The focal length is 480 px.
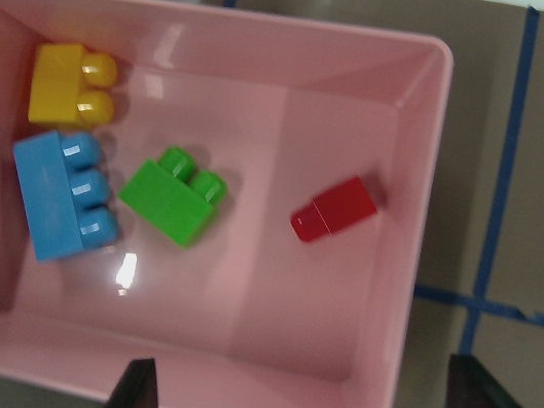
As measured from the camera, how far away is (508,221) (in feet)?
1.239

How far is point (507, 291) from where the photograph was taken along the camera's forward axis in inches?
14.81

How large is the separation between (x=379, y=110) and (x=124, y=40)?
0.680 ft

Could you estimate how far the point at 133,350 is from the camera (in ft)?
1.228

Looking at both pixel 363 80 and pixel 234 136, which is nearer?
pixel 363 80

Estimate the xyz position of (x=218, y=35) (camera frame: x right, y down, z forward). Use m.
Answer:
(-0.036, -0.115, 0.323)

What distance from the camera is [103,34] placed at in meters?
0.362

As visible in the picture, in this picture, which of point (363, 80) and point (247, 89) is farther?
point (247, 89)

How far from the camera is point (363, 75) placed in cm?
34.4

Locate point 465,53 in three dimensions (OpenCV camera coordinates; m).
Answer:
(0.155, -0.120, 0.384)

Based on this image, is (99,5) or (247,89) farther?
(247,89)

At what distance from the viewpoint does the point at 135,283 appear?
396 mm

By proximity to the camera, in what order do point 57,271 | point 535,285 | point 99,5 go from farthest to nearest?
point 57,271 → point 535,285 → point 99,5

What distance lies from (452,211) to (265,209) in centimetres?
14.8

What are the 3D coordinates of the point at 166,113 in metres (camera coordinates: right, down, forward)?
(-0.089, -0.076, 0.397)

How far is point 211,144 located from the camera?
394 millimetres

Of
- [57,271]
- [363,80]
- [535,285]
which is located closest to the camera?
[363,80]

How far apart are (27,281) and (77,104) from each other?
156mm

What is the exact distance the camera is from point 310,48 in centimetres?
31.8

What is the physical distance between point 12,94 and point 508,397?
1.395 ft

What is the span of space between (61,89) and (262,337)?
0.841 ft

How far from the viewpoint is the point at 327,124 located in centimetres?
38.8

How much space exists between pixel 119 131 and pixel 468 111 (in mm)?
285
